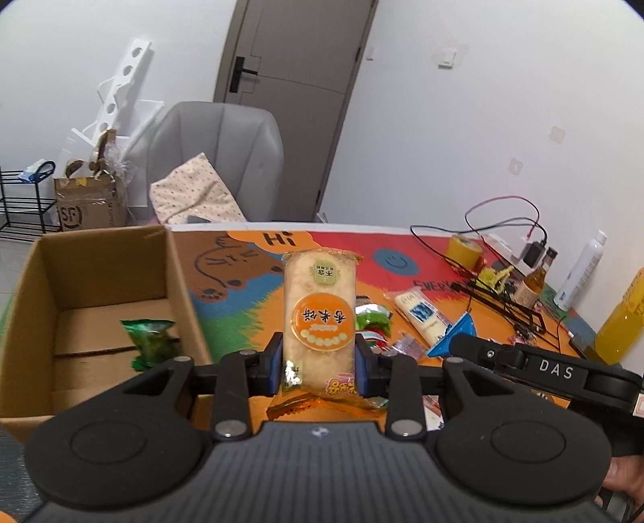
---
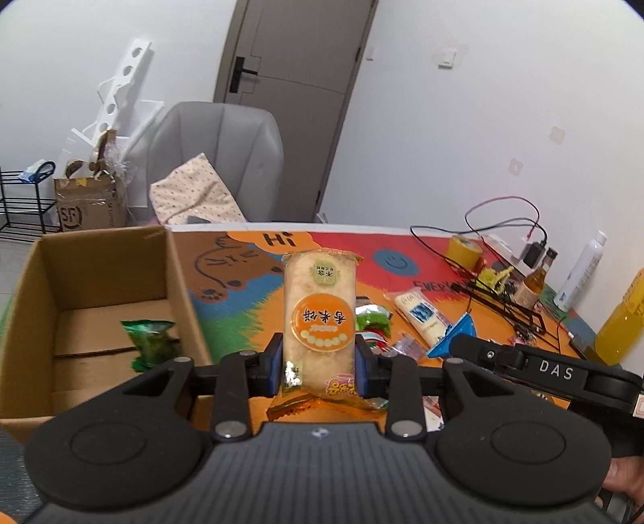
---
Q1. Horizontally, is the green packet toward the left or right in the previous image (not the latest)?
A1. Left.

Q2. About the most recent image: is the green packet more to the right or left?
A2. Left.

